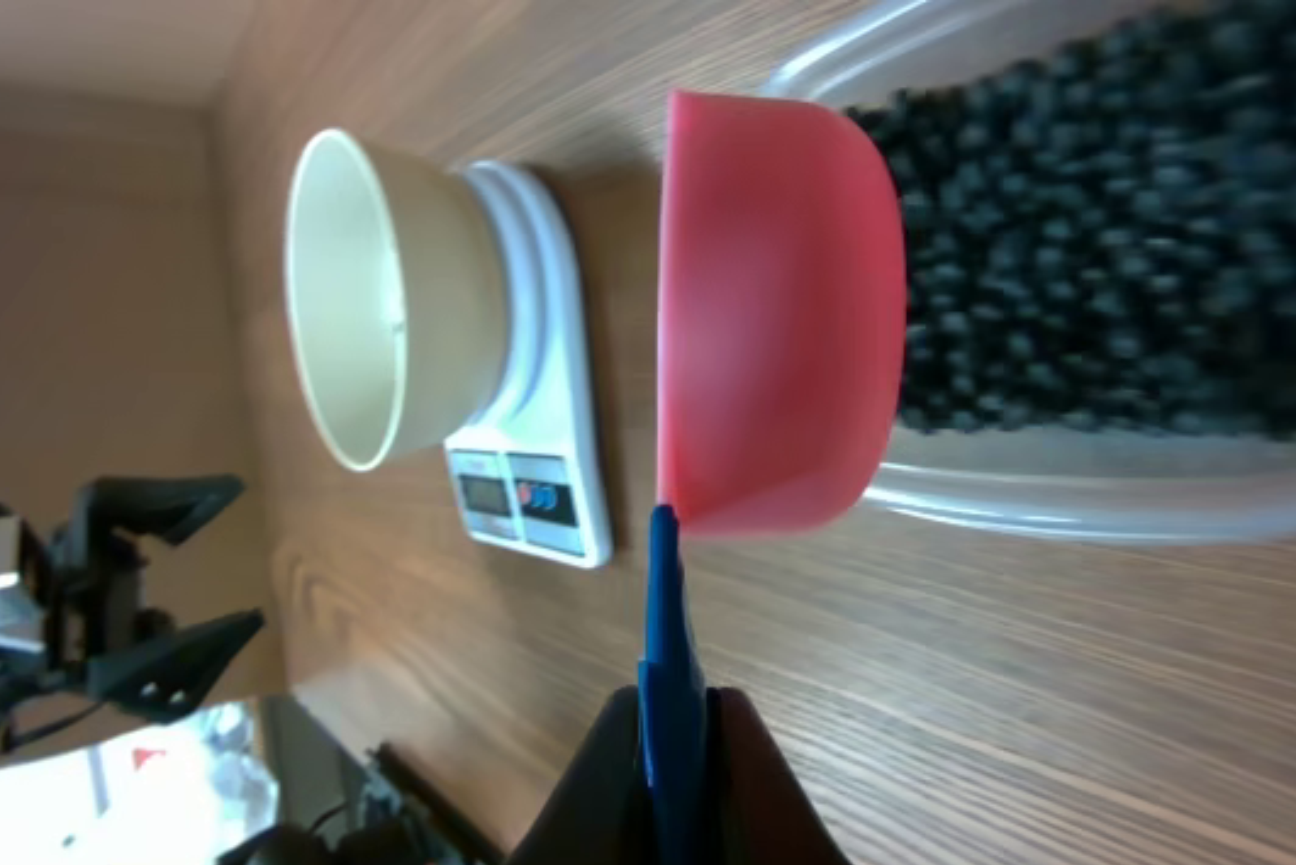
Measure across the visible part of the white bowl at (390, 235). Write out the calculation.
Actual size ≈ 13.7 cm
Edges: (370, 147), (421, 448)
Size in pixels = √((421 − 370)² + (448 − 147)²) = 305 px
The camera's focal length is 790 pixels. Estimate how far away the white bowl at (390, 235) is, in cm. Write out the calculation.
Distance from the camera = focal length × actual size ÷ size in pixels = 790 × 13.7 ÷ 305 = 35.5 cm
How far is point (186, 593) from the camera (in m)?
1.02
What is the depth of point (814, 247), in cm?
11.9
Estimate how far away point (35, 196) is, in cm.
91.0
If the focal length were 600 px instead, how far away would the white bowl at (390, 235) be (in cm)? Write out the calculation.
Distance from the camera = focal length × actual size ÷ size in pixels = 600 × 13.7 ÷ 305 = 27.0 cm
